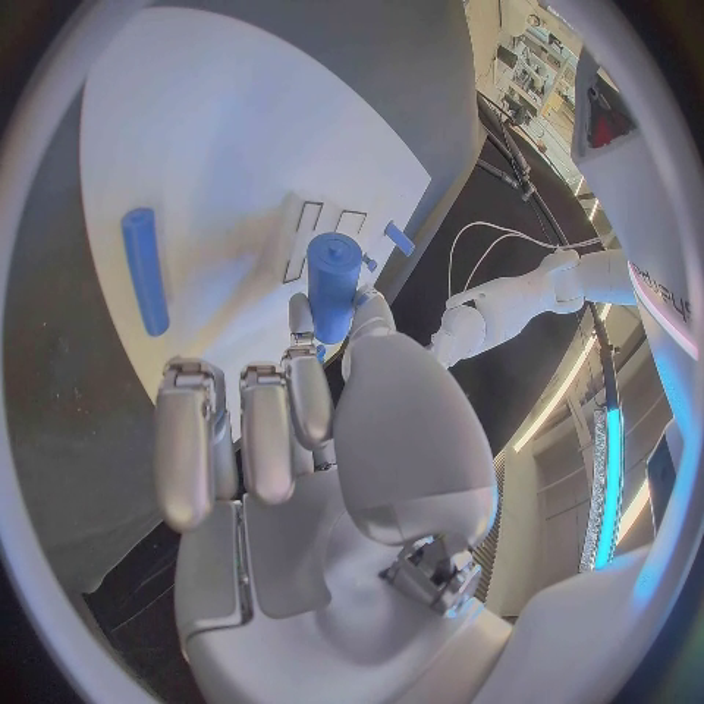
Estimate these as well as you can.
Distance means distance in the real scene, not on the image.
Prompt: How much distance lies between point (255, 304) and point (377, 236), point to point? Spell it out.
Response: Eighteen centimetres.

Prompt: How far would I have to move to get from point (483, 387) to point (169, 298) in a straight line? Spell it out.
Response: One hundred fourteen centimetres.

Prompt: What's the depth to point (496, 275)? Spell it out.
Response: Sixty-one centimetres.

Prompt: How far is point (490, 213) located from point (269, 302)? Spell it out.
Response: Seventy-eight centimetres.

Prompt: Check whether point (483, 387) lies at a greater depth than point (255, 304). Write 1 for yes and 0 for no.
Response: 1

